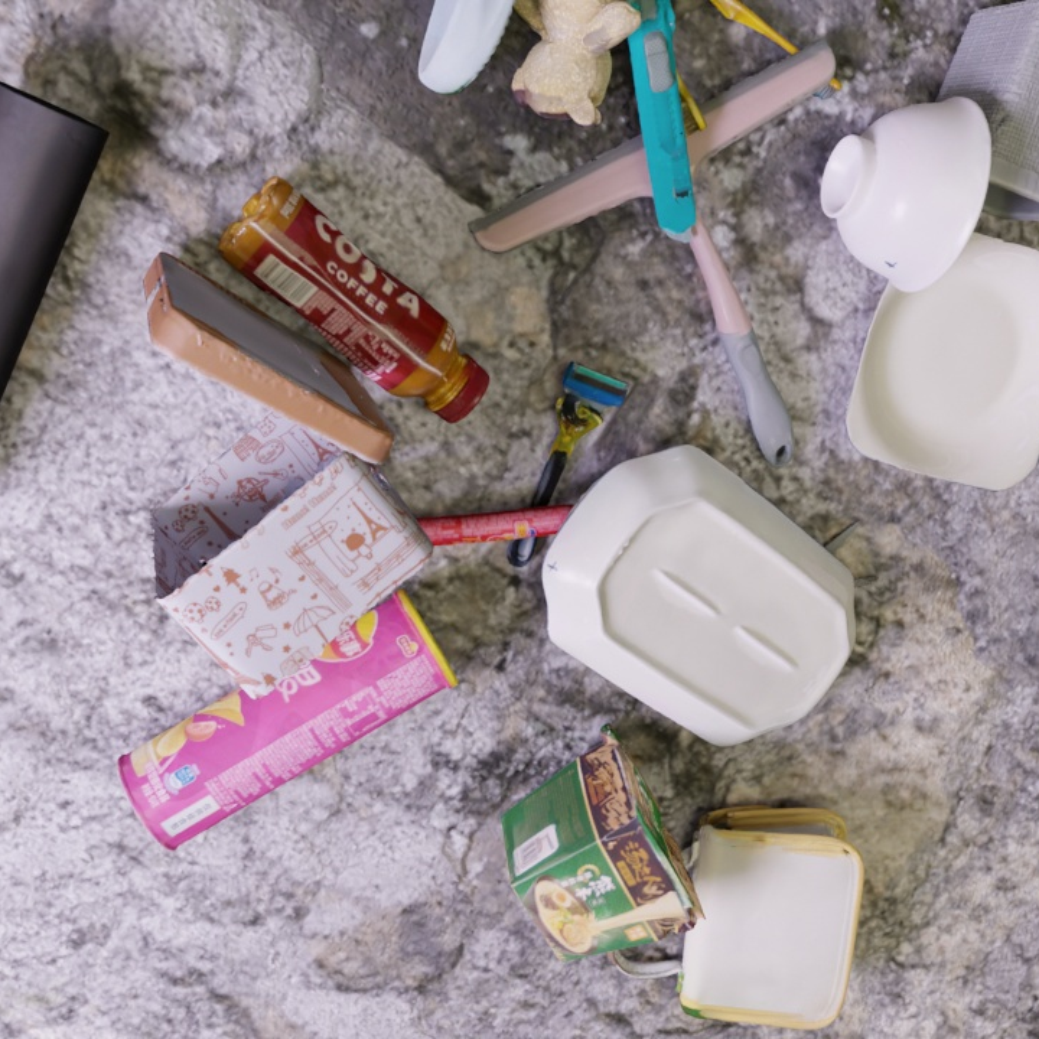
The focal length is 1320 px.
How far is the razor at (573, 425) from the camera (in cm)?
86.0
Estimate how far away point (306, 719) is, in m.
0.804
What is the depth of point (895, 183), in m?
0.775
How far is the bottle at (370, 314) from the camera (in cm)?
78.0
